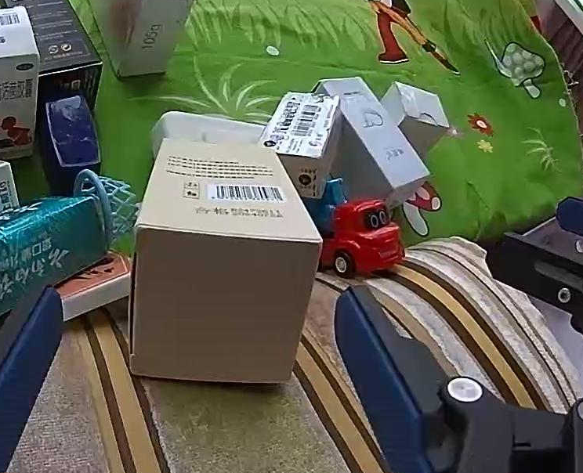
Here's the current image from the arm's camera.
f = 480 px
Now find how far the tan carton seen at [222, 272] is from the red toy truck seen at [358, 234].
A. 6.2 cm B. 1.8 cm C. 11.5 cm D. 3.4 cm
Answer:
C
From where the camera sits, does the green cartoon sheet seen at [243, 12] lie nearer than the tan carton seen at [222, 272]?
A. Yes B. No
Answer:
B
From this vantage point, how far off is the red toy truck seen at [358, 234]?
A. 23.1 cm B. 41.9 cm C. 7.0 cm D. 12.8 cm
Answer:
A
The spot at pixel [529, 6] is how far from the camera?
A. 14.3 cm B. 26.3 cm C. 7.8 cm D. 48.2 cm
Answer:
D
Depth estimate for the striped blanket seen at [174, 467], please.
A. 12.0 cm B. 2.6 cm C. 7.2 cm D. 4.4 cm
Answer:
A
